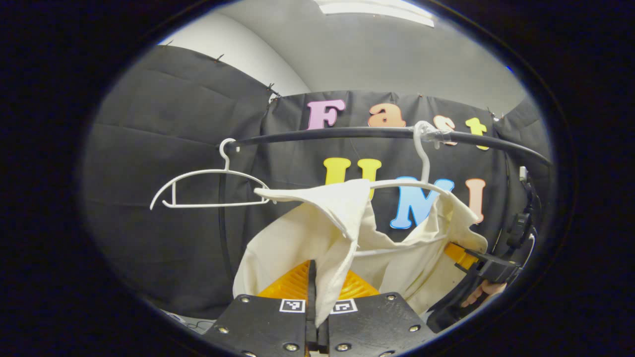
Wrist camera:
Distance, the spot at column 300, row 293 to the spot at column 313, row 126, in centimeters? No need to be exact. Answer in a sentence.
The distance from the spot at column 300, row 293 to the spot at column 313, row 126 is 105 cm.
Which of the spot at column 290, row 127 and the spot at column 416, row 221 is at the greater distance from the camera? Answer in a sentence.
As for the spot at column 290, row 127 and the spot at column 416, row 221, the farther away is the spot at column 290, row 127.
Would the spot at column 282, row 109 be farther from the viewpoint than the spot at column 300, row 293? (Y/N)
Y.
I want to know how far the spot at column 274, row 149 is from the camera. Give it in centimeters. No need to be exact. Answer in a sentence.
Relative to the camera, the spot at column 274, row 149 sits at a depth of 106 cm.
How far back from the lens is the spot at column 313, row 126, in centimeters? No need to be exact. Answer in a sentence.
The spot at column 313, row 126 has a depth from the camera of 101 cm.
how far away is the spot at column 288, row 173 from the camera in this shot
Give it in centimeters. No need to be exact. Answer in a sentence.
Seen from the camera, the spot at column 288, row 173 lies at a depth of 100 cm.
